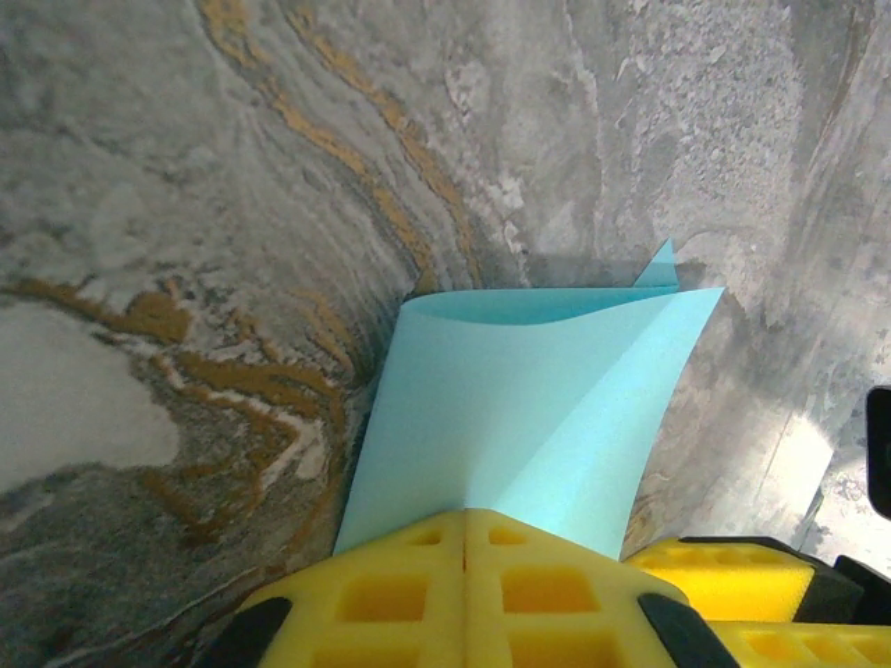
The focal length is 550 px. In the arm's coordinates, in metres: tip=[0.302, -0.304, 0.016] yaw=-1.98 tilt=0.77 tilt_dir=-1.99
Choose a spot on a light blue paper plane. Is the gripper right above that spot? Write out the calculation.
Light blue paper plane: pixel (521, 402)
Going straight down, the gripper lands at: (453, 535)
Gap right in the picture ≈ 0.014 m
Gap up in the picture ≈ 0.021 m
Picture right, in the arm's axes = (cos(yaw), sin(yaw)) = (cos(-1.98), sin(-1.98)) = (-0.398, -0.917)
Picture up, in the arm's axes = (-sin(yaw), cos(yaw)) = (0.917, -0.398)
Move = gap right × picture right + gap up × picture up = 0.014 × (-0.398, -0.917) + 0.021 × (0.917, -0.398) = (0.014, -0.021) m
Goal = tip + move = (0.302, -0.304) + (0.014, -0.021) = (0.316, -0.325) m
Distance to move = √(0.014² + (-0.021)²) = 0.025 m
Lined up (within 0.02 m)? 0.025 ≥ 0.02, so no
